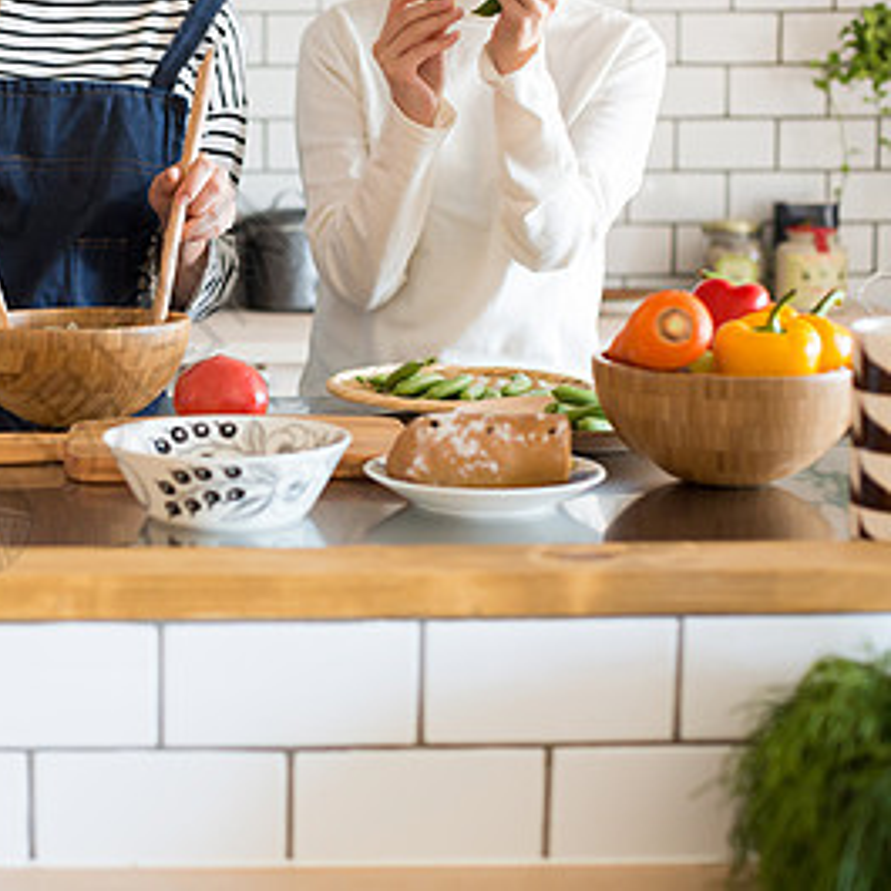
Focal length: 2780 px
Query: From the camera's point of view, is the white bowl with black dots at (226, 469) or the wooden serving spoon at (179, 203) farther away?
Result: the wooden serving spoon
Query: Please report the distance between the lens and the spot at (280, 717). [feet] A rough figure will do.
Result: roughly 7 ft
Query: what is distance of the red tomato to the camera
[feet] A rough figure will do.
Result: roughly 9 ft
